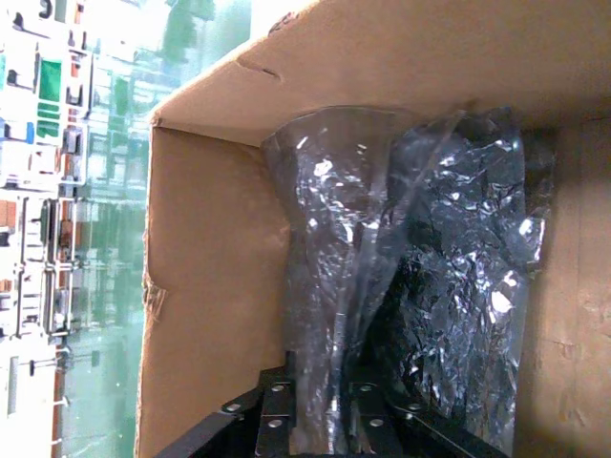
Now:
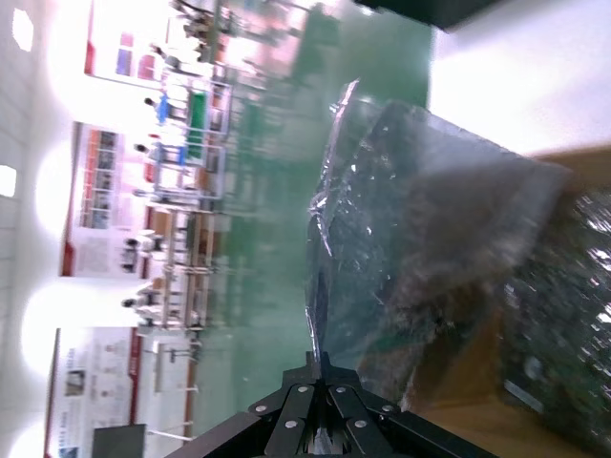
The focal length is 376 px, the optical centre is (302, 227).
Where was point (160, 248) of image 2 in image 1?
[8, 243]
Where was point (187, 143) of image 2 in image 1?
[38, 118]
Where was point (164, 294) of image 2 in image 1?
[16, 297]
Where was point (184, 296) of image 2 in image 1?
[43, 297]
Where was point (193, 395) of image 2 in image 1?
[61, 409]
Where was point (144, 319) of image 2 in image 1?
out of view
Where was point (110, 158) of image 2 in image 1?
out of view
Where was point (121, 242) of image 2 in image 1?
out of view
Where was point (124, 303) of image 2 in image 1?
out of view
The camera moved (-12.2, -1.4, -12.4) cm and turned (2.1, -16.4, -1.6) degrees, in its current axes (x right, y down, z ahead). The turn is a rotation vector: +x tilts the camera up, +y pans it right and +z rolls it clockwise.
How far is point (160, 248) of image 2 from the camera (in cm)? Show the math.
Same point in image 1: (8, 243)
Lens distortion: small
Corrected for the turn = (8, 243) rotated by (-2.1, 16.4, 1.6) degrees = (152, 248)
Parallax in x = 152 - 160 = -8 px, too small to triangulate
Estimated depth ~ 644.2 cm
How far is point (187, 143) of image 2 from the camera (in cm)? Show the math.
Same point in image 1: (38, 118)
Lens distortion: small
Corrected for the turn = (38, 118) rotated by (-2.1, 16.4, 1.6) degrees = (179, 142)
Parallax in x = 179 - 187 = -8 px, too small to triangulate
Estimated depth ~ 616.5 cm
